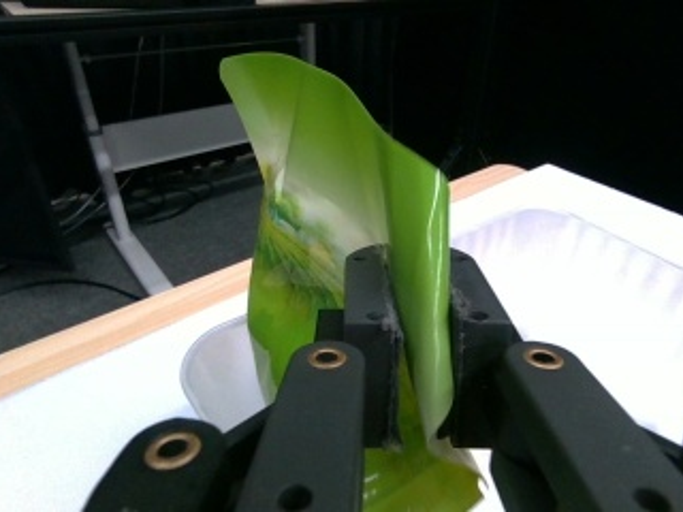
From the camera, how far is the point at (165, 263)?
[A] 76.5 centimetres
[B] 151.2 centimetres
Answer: B
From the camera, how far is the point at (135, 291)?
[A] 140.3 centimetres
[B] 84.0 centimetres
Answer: A
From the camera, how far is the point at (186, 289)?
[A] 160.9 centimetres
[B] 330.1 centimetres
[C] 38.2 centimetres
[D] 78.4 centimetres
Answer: C
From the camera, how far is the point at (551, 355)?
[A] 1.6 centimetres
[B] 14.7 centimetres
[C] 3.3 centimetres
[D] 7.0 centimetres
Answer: D
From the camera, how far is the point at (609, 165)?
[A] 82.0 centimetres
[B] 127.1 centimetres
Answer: B
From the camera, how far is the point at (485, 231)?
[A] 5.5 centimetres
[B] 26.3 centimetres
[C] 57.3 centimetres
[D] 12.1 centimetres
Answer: B
